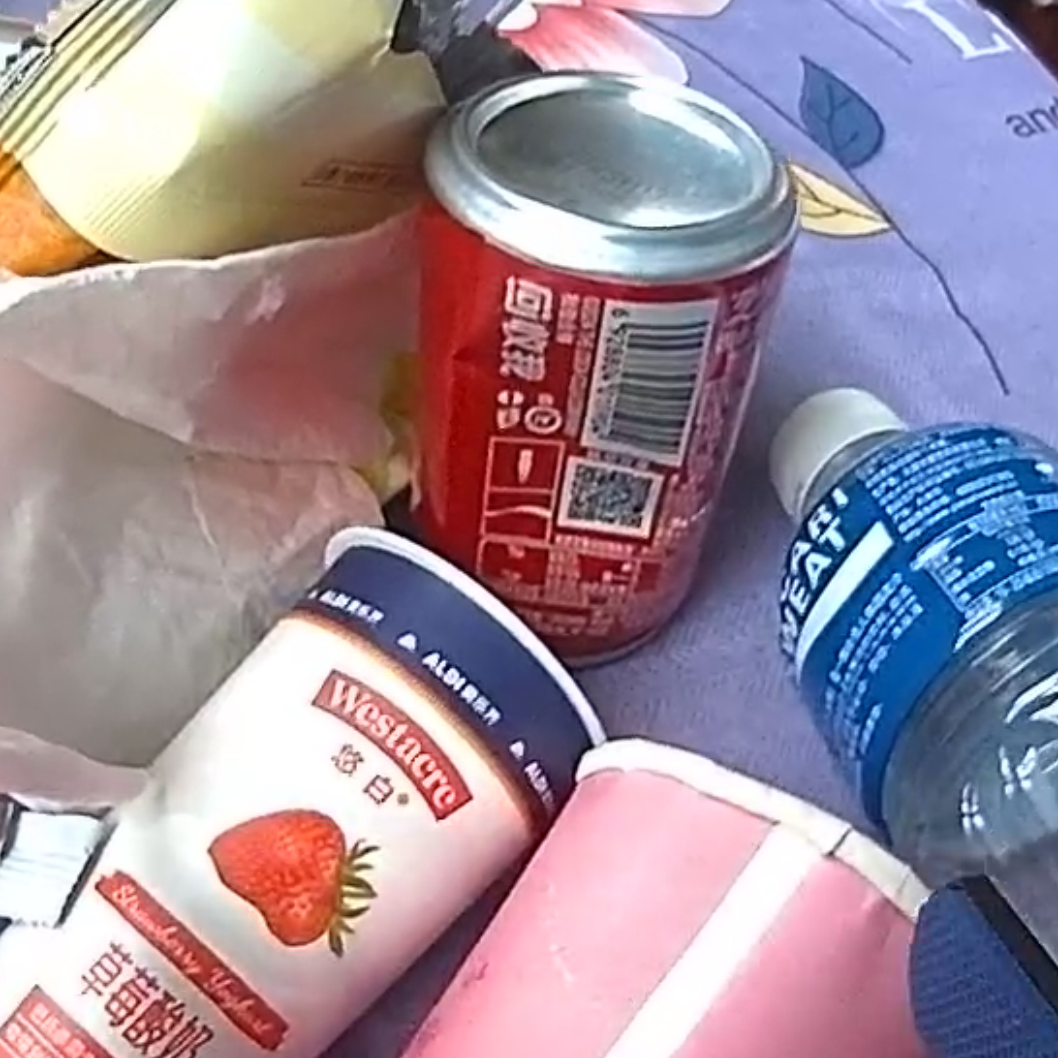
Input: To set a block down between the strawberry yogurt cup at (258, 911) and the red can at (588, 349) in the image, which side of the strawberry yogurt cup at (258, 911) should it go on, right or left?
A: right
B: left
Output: A
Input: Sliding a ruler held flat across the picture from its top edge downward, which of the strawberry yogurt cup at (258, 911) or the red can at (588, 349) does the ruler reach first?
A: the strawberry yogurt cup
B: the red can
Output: B
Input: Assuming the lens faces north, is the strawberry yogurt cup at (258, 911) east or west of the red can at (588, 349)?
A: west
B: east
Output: A
